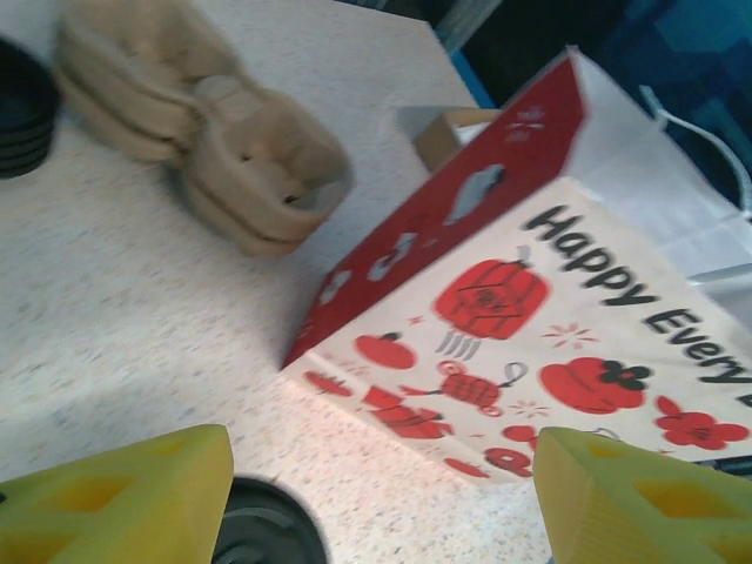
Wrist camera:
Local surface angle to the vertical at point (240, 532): 86 degrees
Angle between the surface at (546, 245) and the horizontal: 88 degrees
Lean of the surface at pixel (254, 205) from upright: 10 degrees
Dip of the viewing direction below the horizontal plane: 47 degrees
